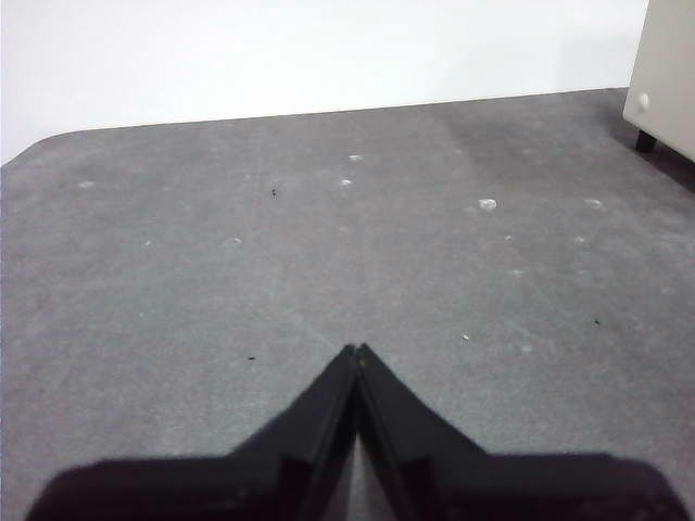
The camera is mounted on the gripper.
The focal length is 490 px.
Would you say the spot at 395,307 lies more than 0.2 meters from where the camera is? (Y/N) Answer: Y
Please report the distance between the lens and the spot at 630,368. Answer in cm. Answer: around 27.9 centimeters
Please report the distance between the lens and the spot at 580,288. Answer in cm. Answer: around 34.2 centimeters
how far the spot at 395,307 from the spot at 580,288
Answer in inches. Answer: around 5.1 inches
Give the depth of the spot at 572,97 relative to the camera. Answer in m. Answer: around 0.726 meters
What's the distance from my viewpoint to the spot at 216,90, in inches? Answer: around 27.7 inches
